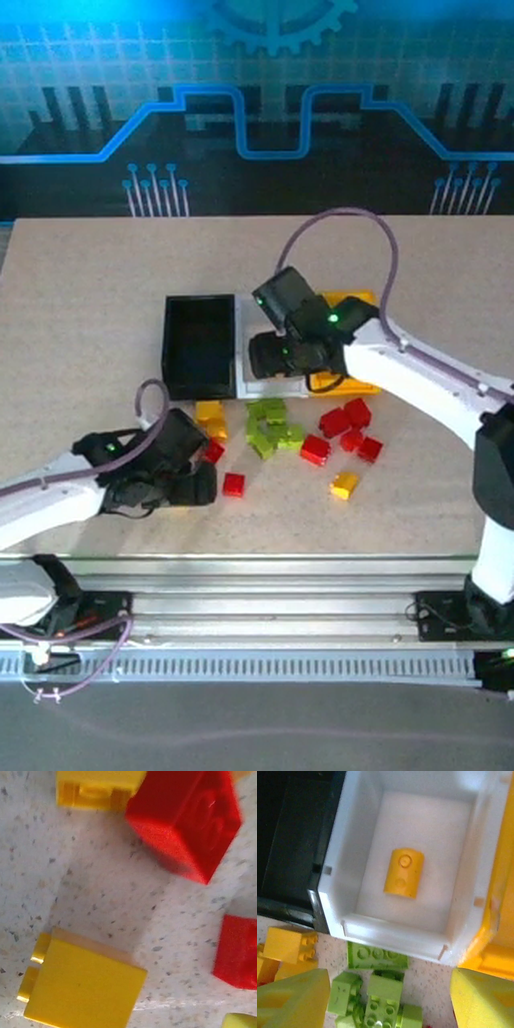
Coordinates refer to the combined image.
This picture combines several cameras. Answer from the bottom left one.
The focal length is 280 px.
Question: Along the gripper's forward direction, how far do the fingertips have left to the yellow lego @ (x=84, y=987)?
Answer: I'd say 1.4 cm.

